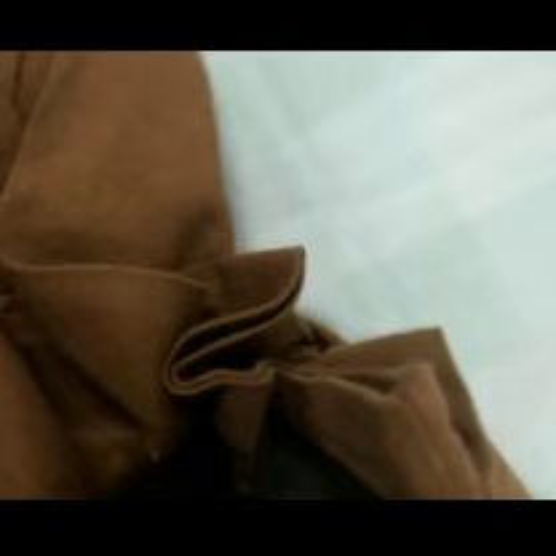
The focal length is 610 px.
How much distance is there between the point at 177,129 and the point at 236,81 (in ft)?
0.068

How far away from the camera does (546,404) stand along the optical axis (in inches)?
7.12

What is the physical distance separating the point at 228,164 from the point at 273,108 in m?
0.020

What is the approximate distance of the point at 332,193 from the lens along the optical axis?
6.84 inches

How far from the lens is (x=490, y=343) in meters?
0.179

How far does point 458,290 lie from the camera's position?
0.176 metres

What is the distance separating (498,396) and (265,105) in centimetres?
10.7

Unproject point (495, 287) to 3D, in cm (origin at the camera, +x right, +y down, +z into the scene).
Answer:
(6.1, 0.3, 17.6)

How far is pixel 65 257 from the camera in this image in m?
0.162

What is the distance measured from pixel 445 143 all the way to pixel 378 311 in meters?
0.049

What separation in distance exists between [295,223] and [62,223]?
6.4cm

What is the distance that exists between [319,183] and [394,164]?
0.068 ft

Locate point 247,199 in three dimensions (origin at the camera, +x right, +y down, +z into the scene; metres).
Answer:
(-0.009, -0.022, 0.175)

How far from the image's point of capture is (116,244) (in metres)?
0.165

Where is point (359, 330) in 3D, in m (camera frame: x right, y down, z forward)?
(0.024, 0.015, 0.179)

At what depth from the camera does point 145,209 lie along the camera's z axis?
16.7 cm

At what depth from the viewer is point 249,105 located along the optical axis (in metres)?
0.172

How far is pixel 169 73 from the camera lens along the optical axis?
172mm
